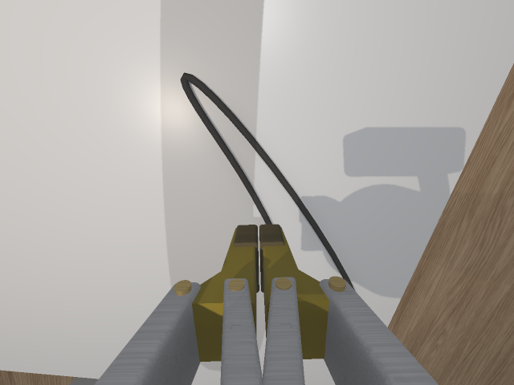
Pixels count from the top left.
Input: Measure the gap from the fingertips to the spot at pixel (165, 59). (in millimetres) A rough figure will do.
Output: 175
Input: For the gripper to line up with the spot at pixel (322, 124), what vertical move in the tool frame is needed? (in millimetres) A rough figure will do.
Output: up by 59
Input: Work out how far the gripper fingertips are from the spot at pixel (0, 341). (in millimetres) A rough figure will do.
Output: 379
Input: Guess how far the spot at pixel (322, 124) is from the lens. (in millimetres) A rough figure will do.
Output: 201
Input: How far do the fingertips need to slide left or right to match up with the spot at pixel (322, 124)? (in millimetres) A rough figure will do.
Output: right by 60
